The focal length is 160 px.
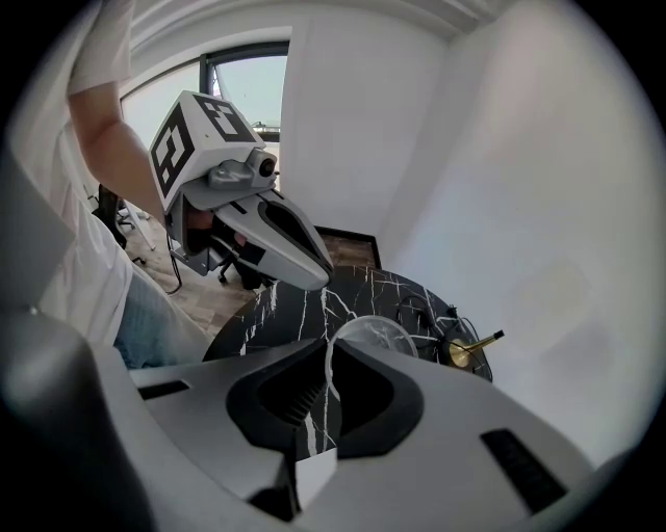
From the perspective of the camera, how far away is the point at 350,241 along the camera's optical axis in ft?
5.566

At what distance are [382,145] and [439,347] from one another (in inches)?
52.22

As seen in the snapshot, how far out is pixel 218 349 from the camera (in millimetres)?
287

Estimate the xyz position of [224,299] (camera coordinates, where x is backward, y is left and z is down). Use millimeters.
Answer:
(-1054, 844, 274)

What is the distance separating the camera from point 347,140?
1.014m

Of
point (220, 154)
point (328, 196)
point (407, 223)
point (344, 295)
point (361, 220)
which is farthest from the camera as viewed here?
point (361, 220)

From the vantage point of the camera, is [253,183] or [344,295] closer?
[253,183]

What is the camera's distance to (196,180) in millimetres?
83

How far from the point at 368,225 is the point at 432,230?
34.16 inches

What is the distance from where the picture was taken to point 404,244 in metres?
1.100

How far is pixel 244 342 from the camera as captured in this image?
0.314m

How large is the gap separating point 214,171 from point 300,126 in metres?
1.297

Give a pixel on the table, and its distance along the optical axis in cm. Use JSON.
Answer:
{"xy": [301, 300], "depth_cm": 41.4}

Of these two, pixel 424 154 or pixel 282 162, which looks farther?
pixel 282 162

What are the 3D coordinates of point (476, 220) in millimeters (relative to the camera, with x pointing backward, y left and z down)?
(-496, -572, -176)

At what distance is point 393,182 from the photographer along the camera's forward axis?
4.055ft

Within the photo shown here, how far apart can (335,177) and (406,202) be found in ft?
2.039

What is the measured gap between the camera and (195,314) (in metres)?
0.929

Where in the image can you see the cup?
(380,335)
